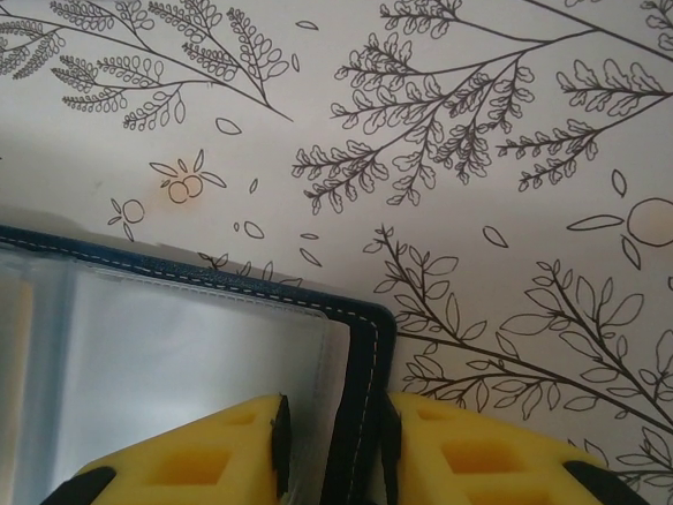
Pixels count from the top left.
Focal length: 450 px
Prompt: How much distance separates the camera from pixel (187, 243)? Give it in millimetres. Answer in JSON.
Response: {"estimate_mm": 102}

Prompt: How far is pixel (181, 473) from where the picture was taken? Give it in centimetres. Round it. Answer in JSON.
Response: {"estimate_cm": 7}

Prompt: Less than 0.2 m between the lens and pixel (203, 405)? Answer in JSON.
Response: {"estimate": true}

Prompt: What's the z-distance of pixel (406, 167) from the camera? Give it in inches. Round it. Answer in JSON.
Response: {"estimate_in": 4}

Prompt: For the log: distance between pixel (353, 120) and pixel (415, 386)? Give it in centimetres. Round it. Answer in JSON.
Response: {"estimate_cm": 6}

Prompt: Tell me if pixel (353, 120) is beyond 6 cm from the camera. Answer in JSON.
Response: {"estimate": true}

